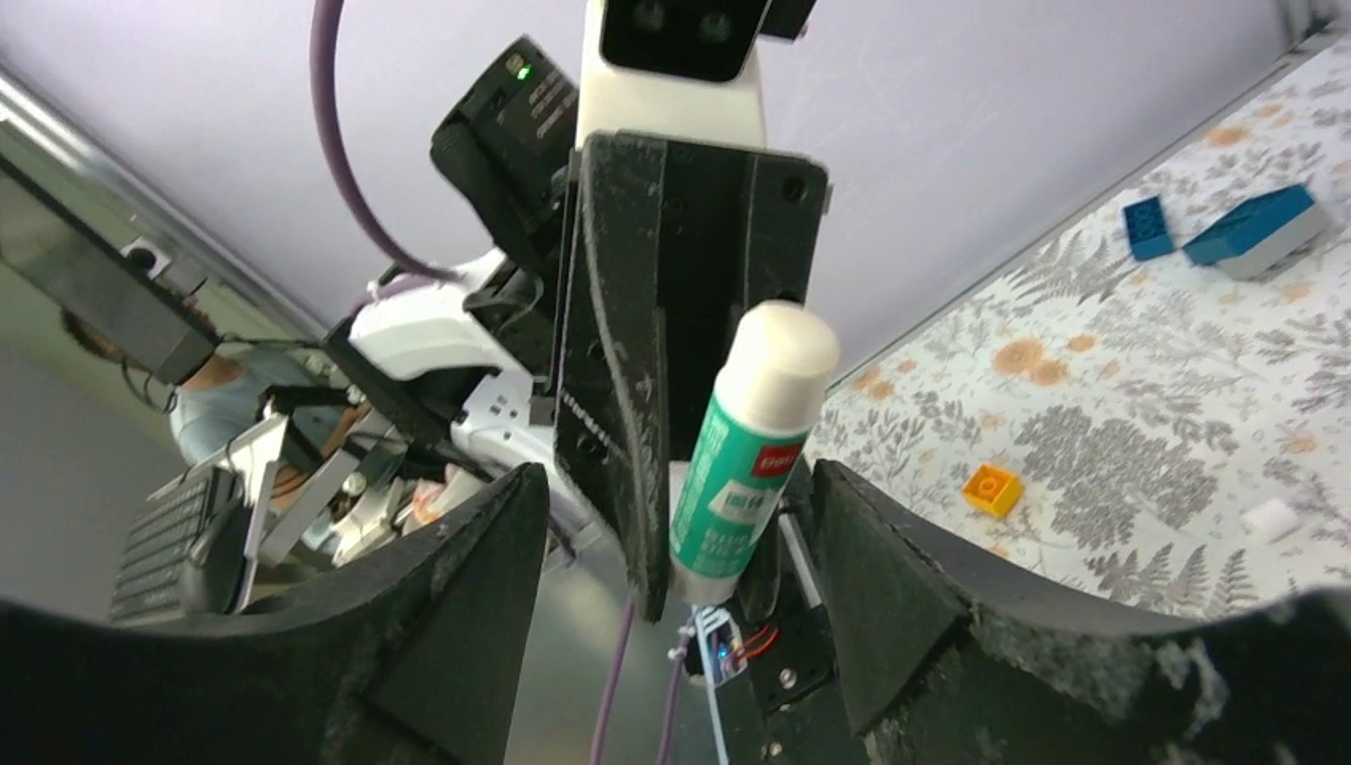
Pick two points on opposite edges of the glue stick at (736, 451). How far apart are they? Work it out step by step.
Actual size ≈ 1.7 cm
Endpoints: (700, 436), (788, 473)
Size in pixels = √((788 − 700)² + (473 − 436)²) = 95 px
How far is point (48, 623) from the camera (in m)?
0.036
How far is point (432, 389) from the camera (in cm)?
53.2
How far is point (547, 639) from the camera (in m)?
0.824
